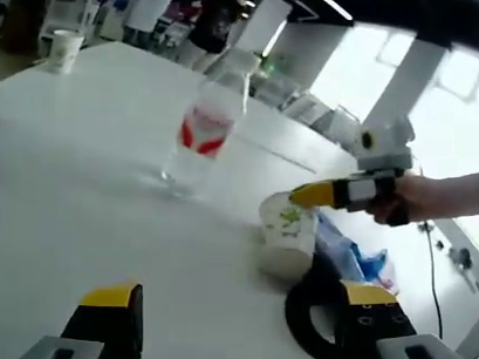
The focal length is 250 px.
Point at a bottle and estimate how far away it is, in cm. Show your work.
Position in the image: (216, 112)
Opposite edges: (184, 117), (225, 140)
Span in pixels = sqrt((225 - 184)**2 + (140 - 117)**2) = 47 px
Actual span ~ 4.8 cm
Depth = focal length * actual span / span in pixels = 250 * 4.8 / 47 = 25.5 cm
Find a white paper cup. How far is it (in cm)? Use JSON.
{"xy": [68, 41], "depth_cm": 35.2}
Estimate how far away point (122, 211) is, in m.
0.225
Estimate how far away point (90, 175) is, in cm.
23.8
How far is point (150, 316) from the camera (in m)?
0.157
